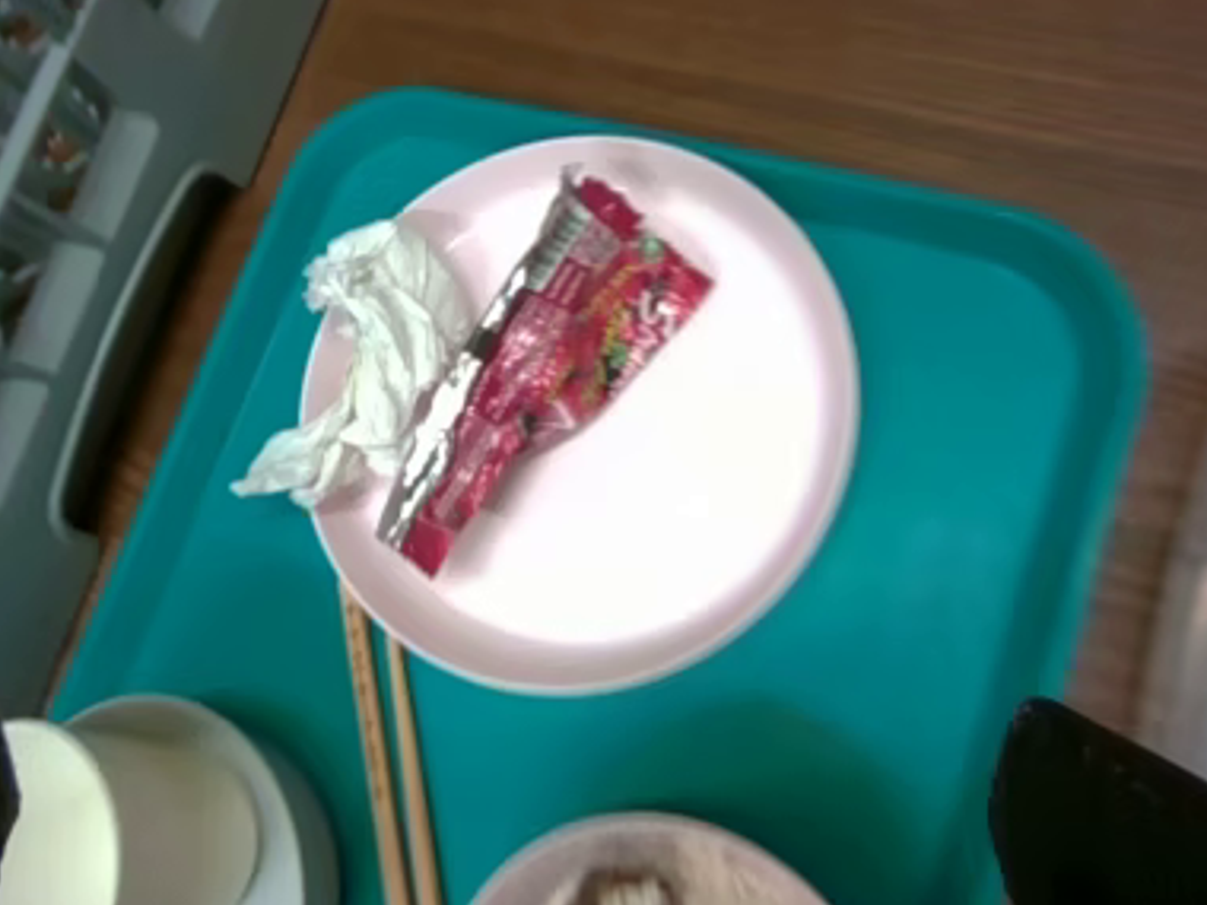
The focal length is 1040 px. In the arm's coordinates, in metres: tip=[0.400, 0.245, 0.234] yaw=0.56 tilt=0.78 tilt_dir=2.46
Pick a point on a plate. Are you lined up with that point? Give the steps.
Plate: at (636, 547)
Spot straight below the gripper: (737, 714)
Error right in the image ≈ -0.027 m
Error up in the image ≈ 0.050 m
Image right, in the arm's axes = (cos(yaw), sin(yaw)) = (cos(0.56), sin(0.56)) = (0.847, 0.531)
Image up, in the arm's axes = (-sin(yaw), cos(yaw)) = (-0.531, 0.847)
Move = error right · image right + error up · image up = -0.027 · (0.847, 0.531) + 0.050 · (-0.531, 0.847) = (-0.049, 0.028) m
New position = tip + move = (0.400, 0.245) + (-0.049, 0.028) = (0.351, 0.273) m
Length of the move = √((-0.049)² + 0.028²) = 0.056 m
Lined up (within 0.02 m)? 0.056 ≥ 0.02, so no
